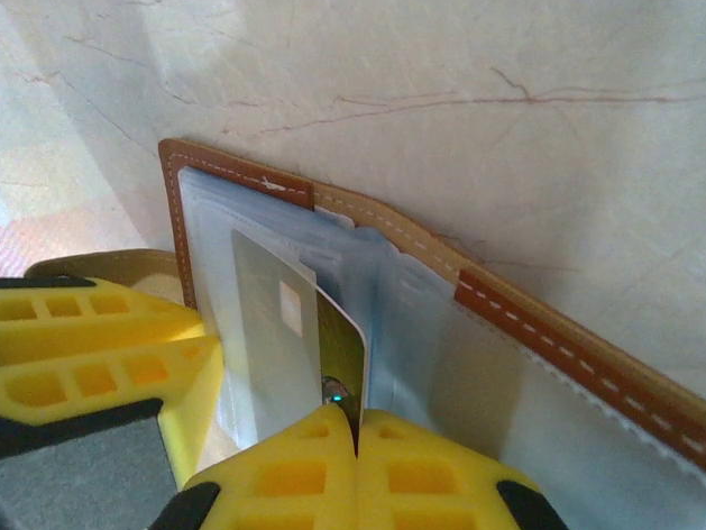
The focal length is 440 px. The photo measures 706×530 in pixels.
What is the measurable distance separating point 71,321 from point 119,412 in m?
0.04

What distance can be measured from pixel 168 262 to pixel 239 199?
0.196ft

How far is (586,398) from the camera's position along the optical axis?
0.07 m

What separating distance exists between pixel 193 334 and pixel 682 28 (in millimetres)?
139

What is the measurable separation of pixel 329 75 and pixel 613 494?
92mm

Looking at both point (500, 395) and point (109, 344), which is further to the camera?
point (109, 344)

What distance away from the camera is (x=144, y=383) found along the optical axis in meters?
0.11

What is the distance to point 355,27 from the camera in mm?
81

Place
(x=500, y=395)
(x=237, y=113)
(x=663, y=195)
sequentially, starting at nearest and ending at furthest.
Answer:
1. (x=663, y=195)
2. (x=500, y=395)
3. (x=237, y=113)

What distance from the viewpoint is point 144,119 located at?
13.5cm

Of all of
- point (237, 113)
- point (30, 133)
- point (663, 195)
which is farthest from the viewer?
point (30, 133)

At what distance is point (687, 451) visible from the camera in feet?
0.21

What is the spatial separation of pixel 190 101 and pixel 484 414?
0.11 meters

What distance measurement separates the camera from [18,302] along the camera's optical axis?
0.387 ft

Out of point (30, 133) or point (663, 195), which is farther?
point (30, 133)

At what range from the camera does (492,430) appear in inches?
3.47

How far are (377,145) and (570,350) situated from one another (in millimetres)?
51

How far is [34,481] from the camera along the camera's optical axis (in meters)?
0.09

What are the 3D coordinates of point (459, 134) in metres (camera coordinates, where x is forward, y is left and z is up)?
(0.076, -0.018, 0.023)

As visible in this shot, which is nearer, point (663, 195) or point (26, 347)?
point (663, 195)

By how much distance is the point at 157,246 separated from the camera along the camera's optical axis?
0.531 ft

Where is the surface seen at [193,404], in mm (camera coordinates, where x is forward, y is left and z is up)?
(115, 42, -37)

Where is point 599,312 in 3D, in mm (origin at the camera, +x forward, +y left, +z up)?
(73, -41, -8)
